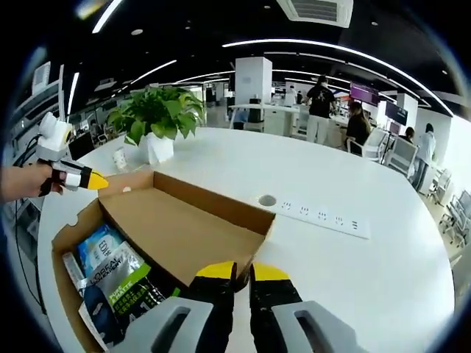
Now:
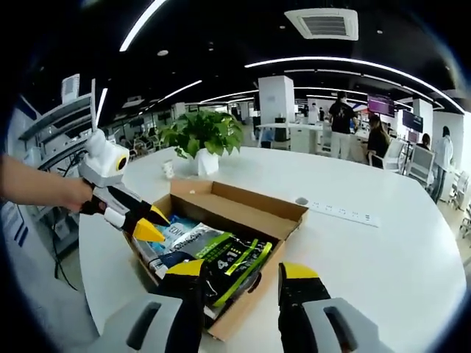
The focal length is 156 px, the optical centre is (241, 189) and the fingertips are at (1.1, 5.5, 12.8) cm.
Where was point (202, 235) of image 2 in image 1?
[121, 265]
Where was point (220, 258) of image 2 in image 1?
[132, 311]
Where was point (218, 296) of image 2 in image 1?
out of view
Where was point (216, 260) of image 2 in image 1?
[127, 313]
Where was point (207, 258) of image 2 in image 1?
[119, 307]
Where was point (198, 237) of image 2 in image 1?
[116, 268]
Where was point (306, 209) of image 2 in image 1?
[274, 216]
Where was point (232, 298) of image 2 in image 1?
out of view
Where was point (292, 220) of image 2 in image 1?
[255, 231]
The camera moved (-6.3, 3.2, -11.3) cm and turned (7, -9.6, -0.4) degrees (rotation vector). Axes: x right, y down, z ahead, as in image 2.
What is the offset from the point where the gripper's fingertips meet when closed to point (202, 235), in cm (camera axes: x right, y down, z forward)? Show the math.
Same point in image 1: (121, 265)
Lens distortion: too large to triangulate
Estimated depth ≈ 26.7 cm
Right of the camera ≈ -7.0 cm
Down from the camera ≈ 8.3 cm
Offset = (right, down, depth) - fingertips = (-7.0, 8.3, 26.7) - (1.1, 5.5, 12.8) = (-8.1, 2.8, 13.9) cm
Between the fingers? no
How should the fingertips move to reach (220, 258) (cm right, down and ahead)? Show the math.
Same point in image 1: (132, 311)
Lens distortion: too large to triangulate
Estimated depth ≈ 20.3 cm
Right of the camera ≈ -3.0 cm
Down from the camera ≈ 9.7 cm
Offset = (right, down, depth) - fingertips = (-3.0, 9.7, 20.3) - (1.1, 5.5, 12.8) = (-4.1, 4.2, 7.5) cm
Between the fingers? no
